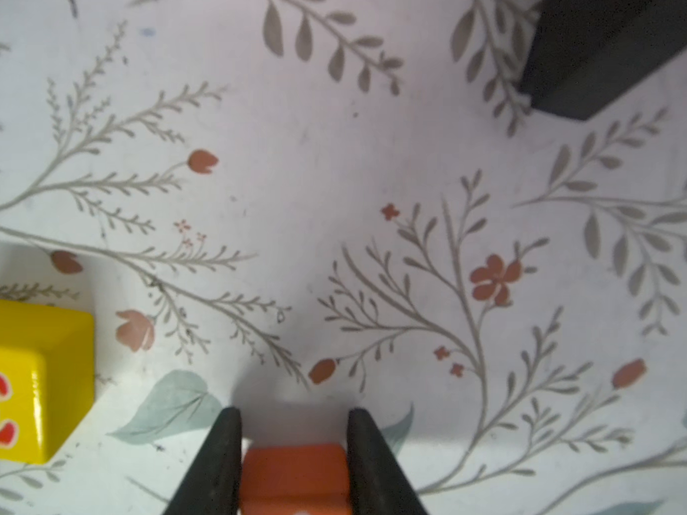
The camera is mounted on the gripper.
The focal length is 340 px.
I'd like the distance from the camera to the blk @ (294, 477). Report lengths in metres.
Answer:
About 0.090 m.
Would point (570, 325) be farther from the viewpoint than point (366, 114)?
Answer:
Yes.
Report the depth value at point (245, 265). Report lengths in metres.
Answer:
About 0.085 m.
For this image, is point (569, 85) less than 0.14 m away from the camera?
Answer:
Yes.
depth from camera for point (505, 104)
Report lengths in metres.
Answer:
About 0.083 m.
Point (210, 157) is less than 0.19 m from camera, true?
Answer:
Yes.
